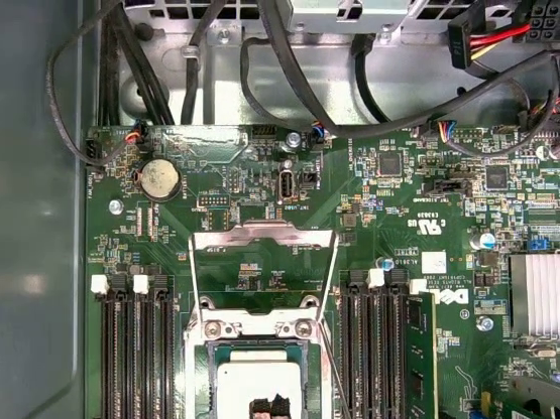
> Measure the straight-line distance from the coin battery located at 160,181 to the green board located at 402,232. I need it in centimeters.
13.0
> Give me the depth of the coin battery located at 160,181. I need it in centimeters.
20.7
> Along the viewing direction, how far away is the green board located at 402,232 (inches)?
8.4
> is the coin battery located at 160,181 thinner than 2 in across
yep
